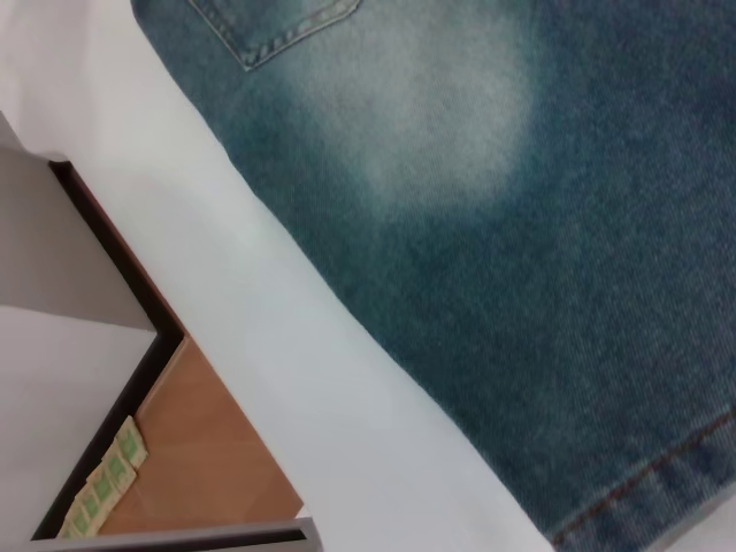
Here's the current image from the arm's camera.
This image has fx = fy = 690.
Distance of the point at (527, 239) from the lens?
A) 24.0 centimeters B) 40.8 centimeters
A
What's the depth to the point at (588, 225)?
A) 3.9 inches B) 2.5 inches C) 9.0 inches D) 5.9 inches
C
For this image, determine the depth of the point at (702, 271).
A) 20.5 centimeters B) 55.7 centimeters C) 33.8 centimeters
A
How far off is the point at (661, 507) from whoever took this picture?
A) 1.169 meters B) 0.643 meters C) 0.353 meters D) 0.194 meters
D
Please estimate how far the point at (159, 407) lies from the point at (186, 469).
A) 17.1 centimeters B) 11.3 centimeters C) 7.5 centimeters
A
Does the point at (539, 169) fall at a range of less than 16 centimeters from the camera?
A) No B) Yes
A
